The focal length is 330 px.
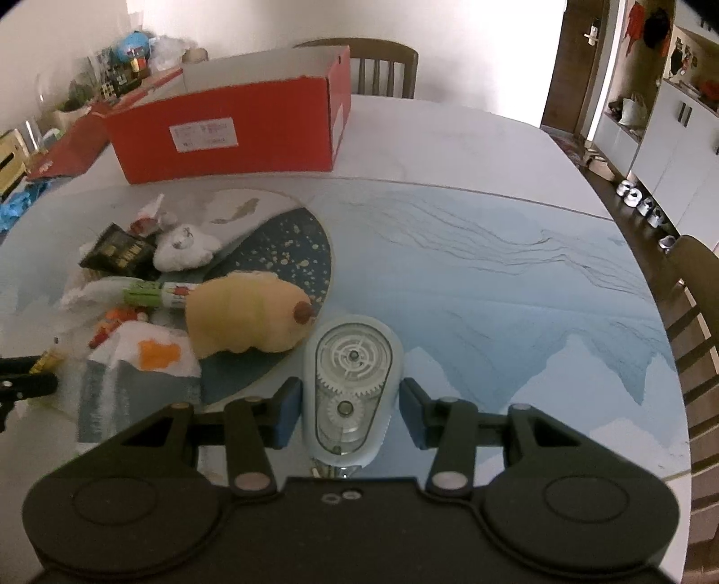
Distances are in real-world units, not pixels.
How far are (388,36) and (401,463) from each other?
1.19m

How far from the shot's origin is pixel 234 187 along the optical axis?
0.32m

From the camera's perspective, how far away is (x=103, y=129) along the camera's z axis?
454mm

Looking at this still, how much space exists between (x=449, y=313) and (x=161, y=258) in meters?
0.22

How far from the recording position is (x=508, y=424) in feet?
0.27

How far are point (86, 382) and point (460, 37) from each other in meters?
1.24

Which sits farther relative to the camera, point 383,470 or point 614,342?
point 614,342

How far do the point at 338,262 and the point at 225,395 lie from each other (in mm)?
126

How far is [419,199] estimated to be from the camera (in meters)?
0.30

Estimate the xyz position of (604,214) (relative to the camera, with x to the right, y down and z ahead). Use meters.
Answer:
(0.296, -0.109, 0.301)

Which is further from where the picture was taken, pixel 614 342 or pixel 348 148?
pixel 348 148

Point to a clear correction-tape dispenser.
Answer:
(348, 386)

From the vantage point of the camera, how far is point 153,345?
0.546 ft

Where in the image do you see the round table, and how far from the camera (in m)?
(494, 269), 0.245 m

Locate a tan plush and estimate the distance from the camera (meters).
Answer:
[247, 314], 0.178 meters

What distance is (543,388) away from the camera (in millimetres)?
183

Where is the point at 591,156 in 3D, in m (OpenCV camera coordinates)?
(1.783, -1.130, 1.847)

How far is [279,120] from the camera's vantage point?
27.9 cm

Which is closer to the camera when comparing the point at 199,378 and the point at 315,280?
the point at 199,378

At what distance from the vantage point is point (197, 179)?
0.34m
